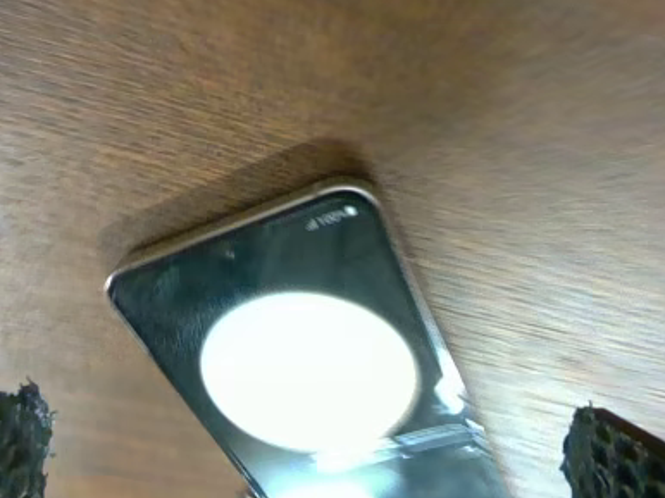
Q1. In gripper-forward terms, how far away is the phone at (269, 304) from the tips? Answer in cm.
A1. Approximately 3.8 cm.

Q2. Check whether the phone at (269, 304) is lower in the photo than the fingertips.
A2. No.

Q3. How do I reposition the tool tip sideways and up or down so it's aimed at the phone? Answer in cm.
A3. Left 1.0 cm and up 0.1 cm.

